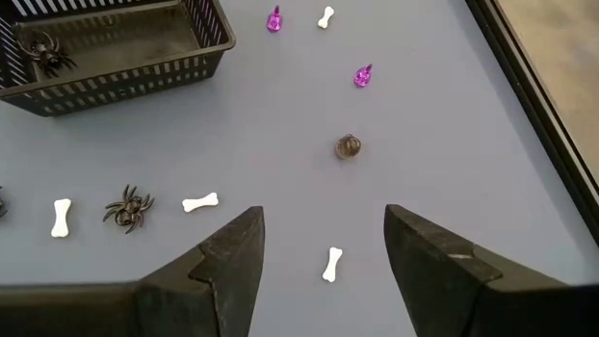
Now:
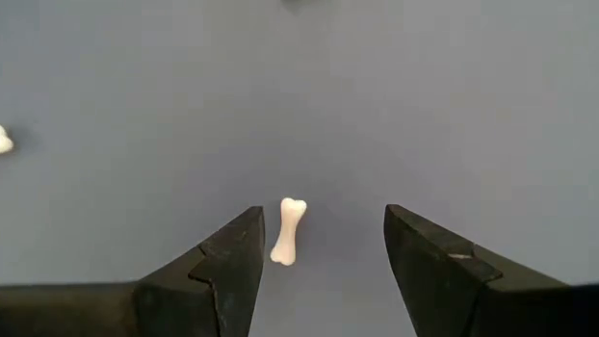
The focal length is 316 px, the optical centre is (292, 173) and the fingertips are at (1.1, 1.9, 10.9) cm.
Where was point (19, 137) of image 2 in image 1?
[221, 200]
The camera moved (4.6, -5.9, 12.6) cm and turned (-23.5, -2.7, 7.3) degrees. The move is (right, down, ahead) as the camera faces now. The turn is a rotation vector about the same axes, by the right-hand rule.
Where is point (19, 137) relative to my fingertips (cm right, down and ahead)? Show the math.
Same point in image 1: (221, 200)
Lens distortion: small
With the camera's turn undone = (221, 200) rotated by (23.5, 2.7, -7.3) degrees = (229, 76)
Shift in x = 229 - 19 = 210 px
Pixels from centre = 229 - 292 = -63 px
Depth = (focal length * move right - pixels from centre * move ahead) / shift = (316 * 4.6 - (-63) * 12.6) / 210 = (1453.6 - (-793.8)) / 210 = 2247.4 / 210 = 10.7 cm
Right of the camera ≈ -9.4 cm
Down from the camera ≈ -1.2 cm
Offset = (right, down, depth) - fingertips = (-9.4, -1.2, 10.7) - (1.1, 1.9, 10.9) = (-10.5, -3.1, -0.2) cm
Between the fingers? no
